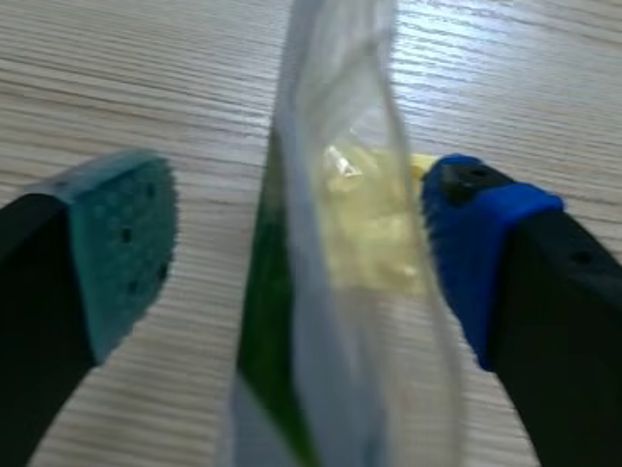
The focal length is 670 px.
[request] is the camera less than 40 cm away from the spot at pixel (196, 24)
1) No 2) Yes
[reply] 2
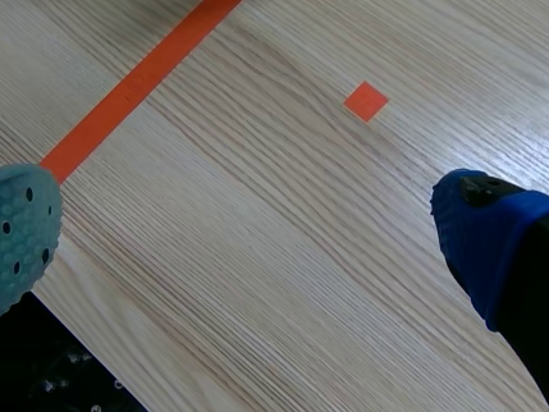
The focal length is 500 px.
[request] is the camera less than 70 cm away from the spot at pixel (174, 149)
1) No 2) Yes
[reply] 2
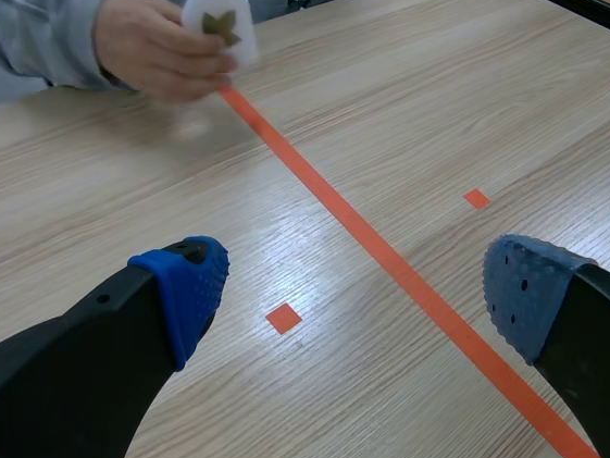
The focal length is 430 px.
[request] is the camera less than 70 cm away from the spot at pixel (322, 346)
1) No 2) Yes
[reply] 2
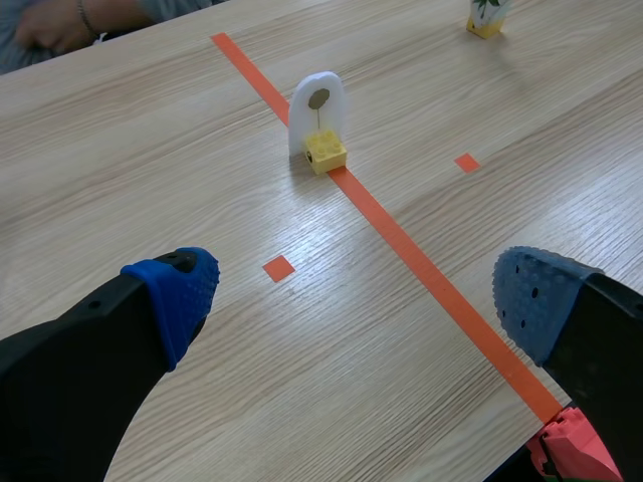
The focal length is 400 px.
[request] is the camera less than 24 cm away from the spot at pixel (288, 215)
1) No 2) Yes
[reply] 1
